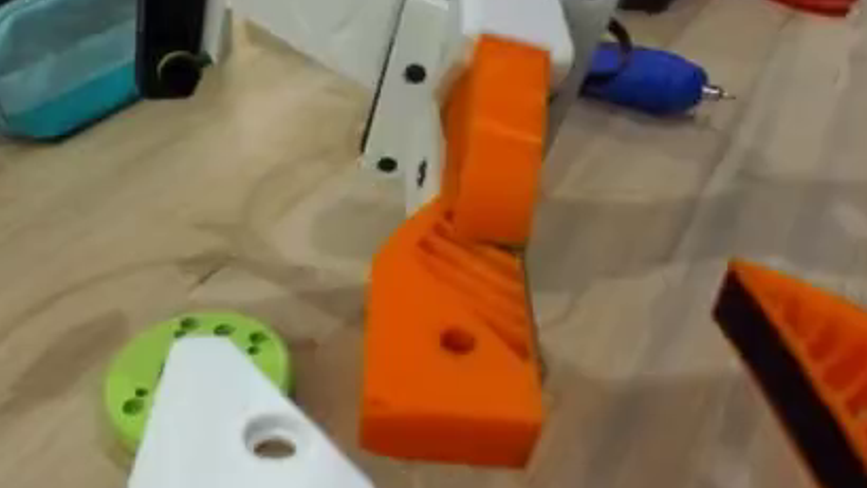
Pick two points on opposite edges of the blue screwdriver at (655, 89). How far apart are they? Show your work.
Physical size: about 4.8 cm
Edges: (649, 113), (666, 52)
Size in the image = sqrt((666 - 649)^2 + (113 - 52)^2) = 63 px
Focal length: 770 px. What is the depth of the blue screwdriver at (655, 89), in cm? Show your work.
Distance from the camera = focal length * physical size / size in the image = 770 * 4.8 / 63 = 58.7 cm
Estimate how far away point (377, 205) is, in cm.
51.8
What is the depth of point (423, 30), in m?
0.260
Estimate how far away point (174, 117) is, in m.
0.622
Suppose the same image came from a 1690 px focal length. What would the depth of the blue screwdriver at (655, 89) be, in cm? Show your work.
Distance from the camera = focal length * physical size / size in the image = 1690 * 4.8 / 63 = 128.8 cm
